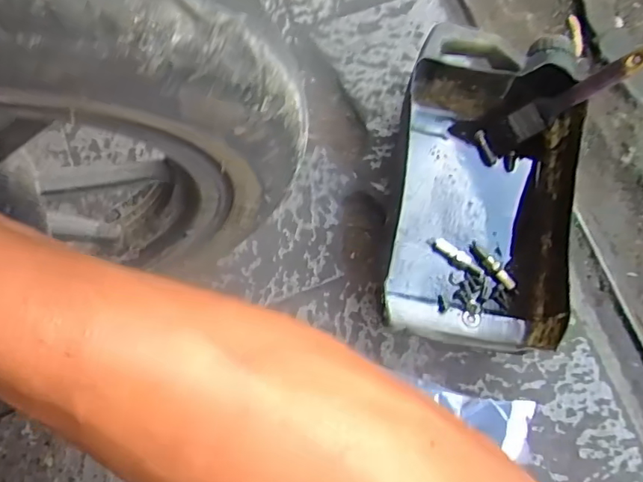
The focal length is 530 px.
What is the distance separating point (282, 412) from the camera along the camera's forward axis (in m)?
0.15

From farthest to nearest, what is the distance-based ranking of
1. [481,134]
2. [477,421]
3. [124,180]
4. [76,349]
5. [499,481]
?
[481,134]
[477,421]
[124,180]
[499,481]
[76,349]

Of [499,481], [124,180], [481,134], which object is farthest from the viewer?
[481,134]

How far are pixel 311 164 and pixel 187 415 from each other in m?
0.48

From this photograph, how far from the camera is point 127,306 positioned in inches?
6.24

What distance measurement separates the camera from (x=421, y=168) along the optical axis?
23.34 inches

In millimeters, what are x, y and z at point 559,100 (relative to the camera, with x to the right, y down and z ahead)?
(242, -143, 534)

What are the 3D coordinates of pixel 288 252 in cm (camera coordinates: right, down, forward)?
(-3.6, 1.3, 58.2)

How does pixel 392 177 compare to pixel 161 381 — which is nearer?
pixel 161 381

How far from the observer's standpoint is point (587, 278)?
0.59m

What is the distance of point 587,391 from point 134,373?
0.53 m

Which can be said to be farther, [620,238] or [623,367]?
[620,238]

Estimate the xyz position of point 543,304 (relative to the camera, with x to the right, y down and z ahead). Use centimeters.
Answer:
(22.7, 6.5, 53.8)

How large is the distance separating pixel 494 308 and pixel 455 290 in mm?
46

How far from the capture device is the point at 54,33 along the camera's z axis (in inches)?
6.41

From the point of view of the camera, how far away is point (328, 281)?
57.2cm

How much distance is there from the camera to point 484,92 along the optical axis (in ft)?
1.90

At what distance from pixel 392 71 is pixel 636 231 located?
34.8cm

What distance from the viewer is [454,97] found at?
0.59m

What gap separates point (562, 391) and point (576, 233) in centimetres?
17.5

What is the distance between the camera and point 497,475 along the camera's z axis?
18.6 cm

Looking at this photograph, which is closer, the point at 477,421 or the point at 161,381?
the point at 161,381
